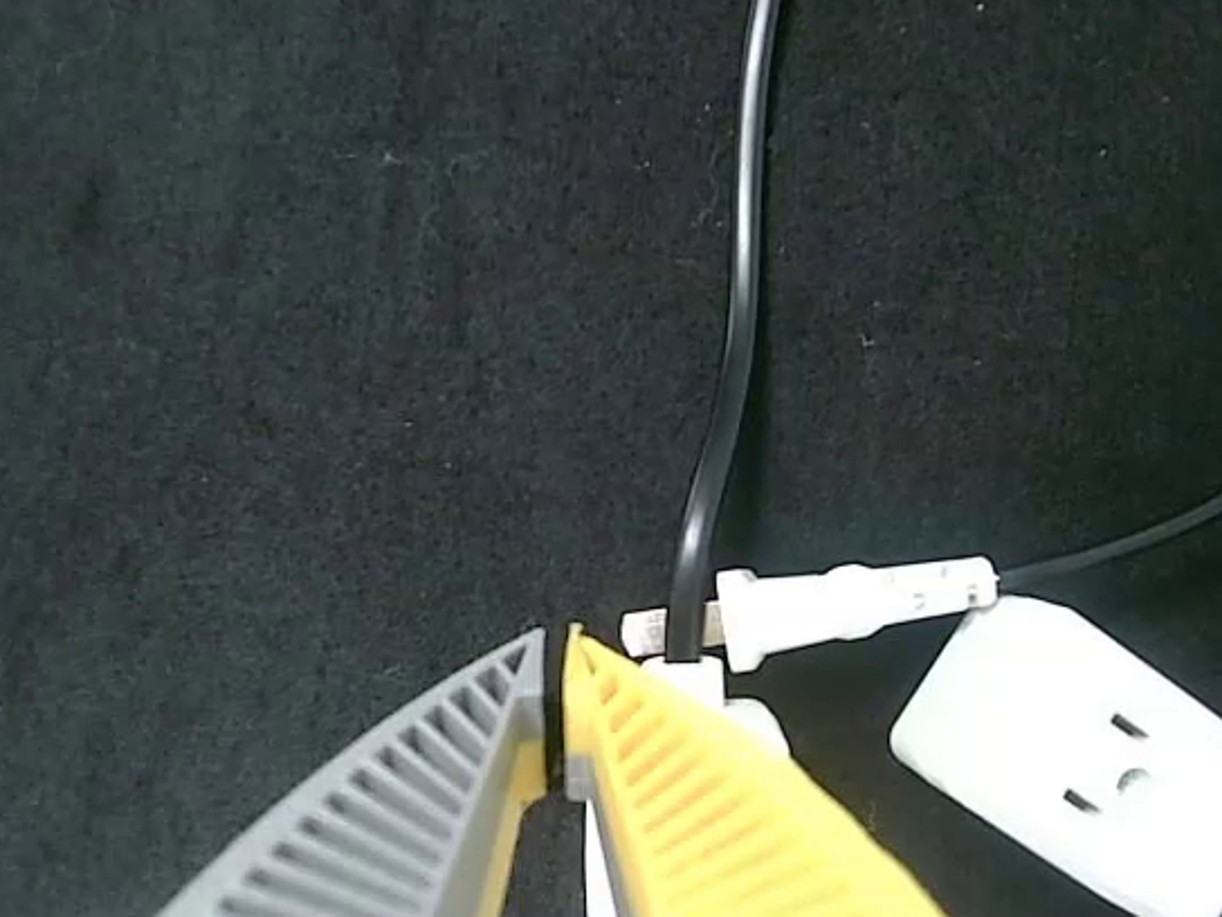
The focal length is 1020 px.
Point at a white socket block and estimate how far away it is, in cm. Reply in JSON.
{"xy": [1043, 724], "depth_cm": 13.5}
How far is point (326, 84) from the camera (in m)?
0.168
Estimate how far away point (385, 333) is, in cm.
16.5
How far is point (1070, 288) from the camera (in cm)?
16.2
